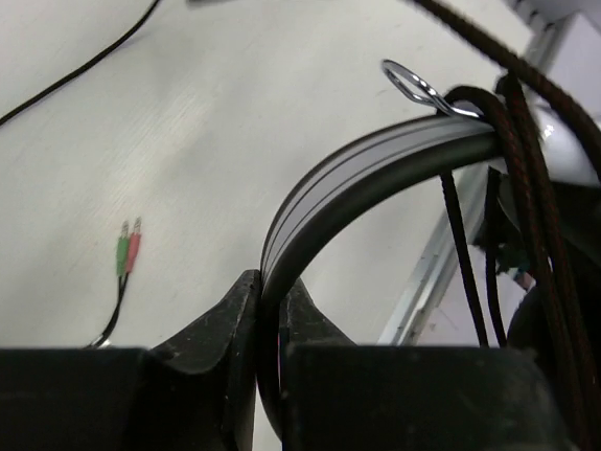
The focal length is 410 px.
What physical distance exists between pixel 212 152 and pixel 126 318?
172 millimetres

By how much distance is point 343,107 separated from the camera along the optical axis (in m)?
0.45

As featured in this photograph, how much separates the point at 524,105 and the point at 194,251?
1.075 feet

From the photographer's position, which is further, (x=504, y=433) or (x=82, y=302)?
(x=82, y=302)

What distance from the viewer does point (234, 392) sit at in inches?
2.83

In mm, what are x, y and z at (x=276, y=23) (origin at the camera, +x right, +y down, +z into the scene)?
(-25, -211, 433)

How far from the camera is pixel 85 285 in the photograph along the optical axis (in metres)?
0.34

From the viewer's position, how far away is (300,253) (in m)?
0.10

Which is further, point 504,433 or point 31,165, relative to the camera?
point 31,165

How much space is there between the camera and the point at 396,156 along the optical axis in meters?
0.09

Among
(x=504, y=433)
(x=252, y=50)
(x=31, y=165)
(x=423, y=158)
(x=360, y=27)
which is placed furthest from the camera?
(x=360, y=27)

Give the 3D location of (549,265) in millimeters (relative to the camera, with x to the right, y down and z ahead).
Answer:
(58, 9, 97)

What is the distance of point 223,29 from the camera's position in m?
0.41

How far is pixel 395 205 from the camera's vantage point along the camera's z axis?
46.8 cm

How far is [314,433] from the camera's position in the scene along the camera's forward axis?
0.03 m

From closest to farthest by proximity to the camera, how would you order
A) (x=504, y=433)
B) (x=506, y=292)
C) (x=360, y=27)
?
(x=504, y=433) < (x=360, y=27) < (x=506, y=292)

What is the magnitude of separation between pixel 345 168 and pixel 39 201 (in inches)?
12.94

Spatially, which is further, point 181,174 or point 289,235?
point 181,174

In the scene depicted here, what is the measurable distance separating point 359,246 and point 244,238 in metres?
0.13

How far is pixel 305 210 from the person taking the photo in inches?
4.18

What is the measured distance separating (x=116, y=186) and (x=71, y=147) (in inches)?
1.96

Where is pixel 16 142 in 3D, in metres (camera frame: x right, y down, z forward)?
(-0.238, -0.069, 0.334)

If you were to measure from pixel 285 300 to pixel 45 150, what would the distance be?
32.6cm
